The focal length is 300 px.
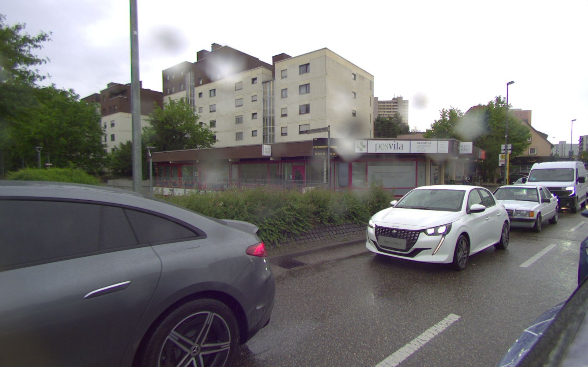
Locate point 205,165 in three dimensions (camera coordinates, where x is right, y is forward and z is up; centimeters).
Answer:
(-897, 3201, 142)

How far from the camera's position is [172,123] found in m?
40.3

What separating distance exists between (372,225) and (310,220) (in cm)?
179

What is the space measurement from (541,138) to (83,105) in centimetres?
8349

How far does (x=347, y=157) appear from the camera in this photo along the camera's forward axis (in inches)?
849

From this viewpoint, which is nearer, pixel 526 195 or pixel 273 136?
pixel 526 195

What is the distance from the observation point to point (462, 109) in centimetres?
4340

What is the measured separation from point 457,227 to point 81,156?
5197cm

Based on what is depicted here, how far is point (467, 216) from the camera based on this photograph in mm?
5470

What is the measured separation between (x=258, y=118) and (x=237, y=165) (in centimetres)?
2070

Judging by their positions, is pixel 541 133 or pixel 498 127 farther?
pixel 541 133

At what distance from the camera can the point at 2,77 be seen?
5.30 meters

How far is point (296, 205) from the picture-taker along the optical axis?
7.10 metres

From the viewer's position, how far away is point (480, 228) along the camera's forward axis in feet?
18.3

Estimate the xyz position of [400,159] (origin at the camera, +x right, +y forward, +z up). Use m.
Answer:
(7.90, 21.84, 1.43)

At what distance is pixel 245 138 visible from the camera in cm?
5020

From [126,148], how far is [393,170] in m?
51.8

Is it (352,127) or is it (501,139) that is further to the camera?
(352,127)

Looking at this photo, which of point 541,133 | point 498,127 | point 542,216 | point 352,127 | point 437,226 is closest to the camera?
point 437,226

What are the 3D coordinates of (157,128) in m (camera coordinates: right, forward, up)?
(-16.71, 38.27, 6.24)

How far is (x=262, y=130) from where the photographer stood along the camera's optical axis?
47.6 m

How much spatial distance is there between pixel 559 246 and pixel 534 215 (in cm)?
245

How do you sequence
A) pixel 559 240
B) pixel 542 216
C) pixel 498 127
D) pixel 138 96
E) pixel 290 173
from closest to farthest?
pixel 138 96, pixel 559 240, pixel 542 216, pixel 290 173, pixel 498 127
